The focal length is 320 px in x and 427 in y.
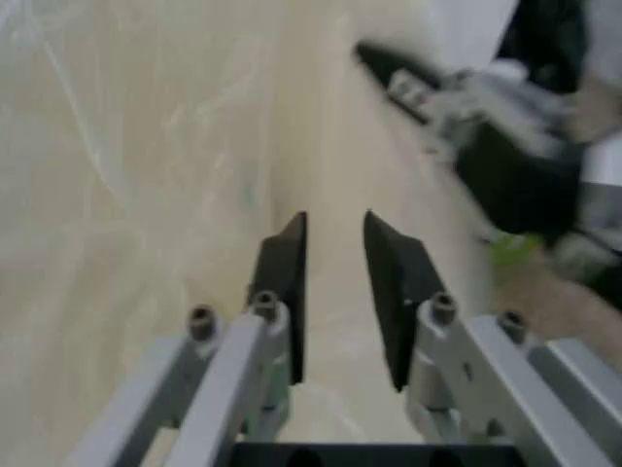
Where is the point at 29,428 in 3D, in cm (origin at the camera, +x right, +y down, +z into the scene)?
(-37.0, 19.0, 42.0)

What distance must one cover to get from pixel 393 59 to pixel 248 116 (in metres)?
0.351

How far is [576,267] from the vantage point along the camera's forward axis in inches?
5.45

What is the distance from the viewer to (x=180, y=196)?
534mm

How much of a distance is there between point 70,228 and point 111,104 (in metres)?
0.180

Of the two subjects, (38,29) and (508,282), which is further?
(508,282)

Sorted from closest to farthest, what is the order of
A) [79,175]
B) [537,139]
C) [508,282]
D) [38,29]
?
[537,139]
[38,29]
[79,175]
[508,282]

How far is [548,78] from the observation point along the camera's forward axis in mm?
763

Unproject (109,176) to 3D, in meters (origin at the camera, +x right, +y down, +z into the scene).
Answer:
(-0.291, -0.066, 0.459)

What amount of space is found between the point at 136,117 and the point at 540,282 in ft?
2.222

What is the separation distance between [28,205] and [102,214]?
0.283ft

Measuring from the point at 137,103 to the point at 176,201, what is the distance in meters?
0.149

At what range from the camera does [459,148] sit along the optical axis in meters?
0.150

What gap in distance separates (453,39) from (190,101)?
48.6 centimetres

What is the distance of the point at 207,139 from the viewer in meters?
0.493

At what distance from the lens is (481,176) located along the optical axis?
139mm

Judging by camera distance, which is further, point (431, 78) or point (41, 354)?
point (41, 354)

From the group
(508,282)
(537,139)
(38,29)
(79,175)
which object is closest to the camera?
(537,139)

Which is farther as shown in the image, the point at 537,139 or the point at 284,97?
the point at 284,97

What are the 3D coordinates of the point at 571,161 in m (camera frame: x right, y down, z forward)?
(0.103, -0.022, 0.123)

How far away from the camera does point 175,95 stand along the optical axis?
1.413 ft

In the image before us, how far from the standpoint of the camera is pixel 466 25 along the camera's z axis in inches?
23.26

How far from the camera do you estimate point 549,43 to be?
77.8 cm
